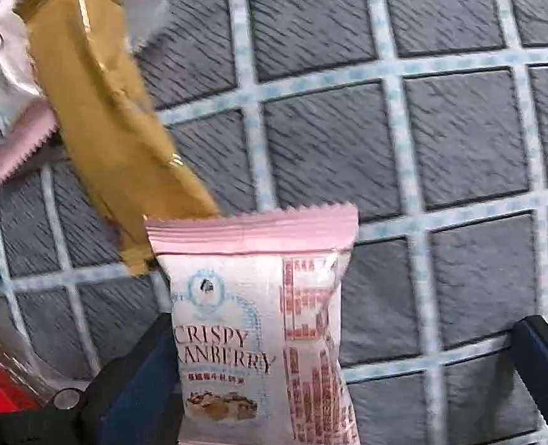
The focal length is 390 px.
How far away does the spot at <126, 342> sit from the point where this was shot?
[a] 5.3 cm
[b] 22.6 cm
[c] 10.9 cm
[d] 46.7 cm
c
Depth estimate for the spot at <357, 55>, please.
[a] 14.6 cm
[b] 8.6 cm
b
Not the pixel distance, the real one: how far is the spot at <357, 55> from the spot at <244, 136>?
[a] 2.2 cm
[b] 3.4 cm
b
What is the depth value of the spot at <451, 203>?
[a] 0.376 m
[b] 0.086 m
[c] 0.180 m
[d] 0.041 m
b
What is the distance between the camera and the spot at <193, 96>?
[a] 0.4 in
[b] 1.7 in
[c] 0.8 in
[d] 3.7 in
d
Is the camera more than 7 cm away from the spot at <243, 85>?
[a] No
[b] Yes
b
